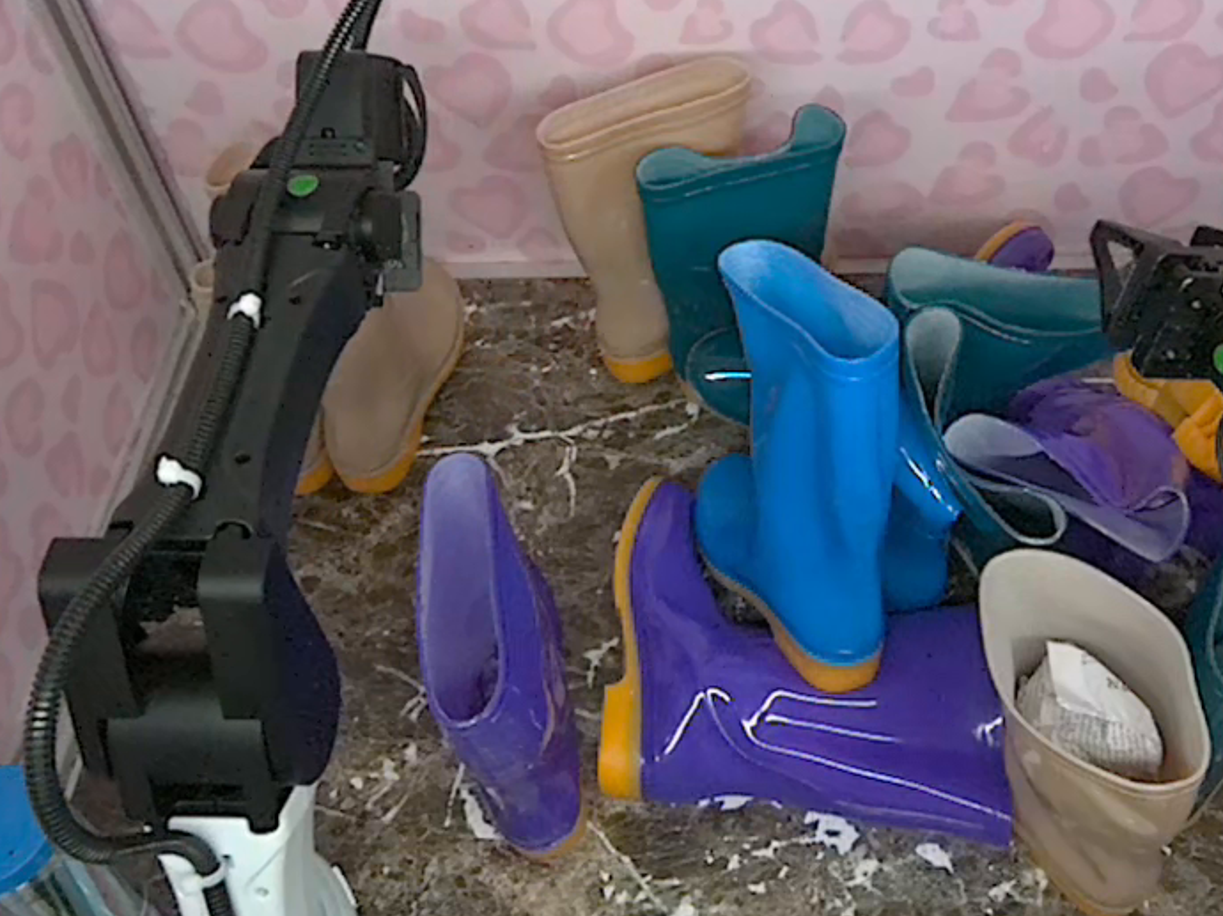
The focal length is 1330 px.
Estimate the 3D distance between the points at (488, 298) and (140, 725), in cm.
70.6
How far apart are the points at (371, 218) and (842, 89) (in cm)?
55.0
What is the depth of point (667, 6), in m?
1.06
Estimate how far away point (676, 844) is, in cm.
89.3
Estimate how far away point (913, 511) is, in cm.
83.8
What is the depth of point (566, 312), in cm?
121.2
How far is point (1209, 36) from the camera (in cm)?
108.8
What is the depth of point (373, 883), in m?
0.88
